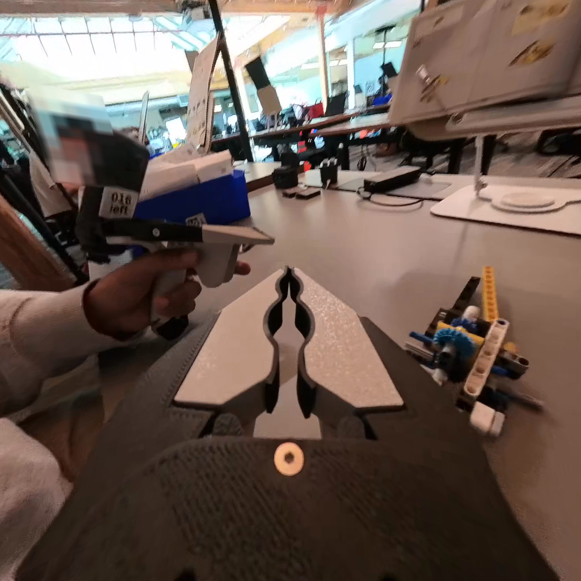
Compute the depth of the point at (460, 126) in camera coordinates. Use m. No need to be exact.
Approximately 0.31 metres.

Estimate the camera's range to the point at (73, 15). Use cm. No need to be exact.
Approximately 403 centimetres.

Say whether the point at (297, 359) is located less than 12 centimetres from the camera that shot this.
No.

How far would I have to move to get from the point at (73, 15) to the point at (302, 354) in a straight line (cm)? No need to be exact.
Approximately 702 centimetres.

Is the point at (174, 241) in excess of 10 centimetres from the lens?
Yes.

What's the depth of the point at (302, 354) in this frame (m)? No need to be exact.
Approximately 0.08 metres.

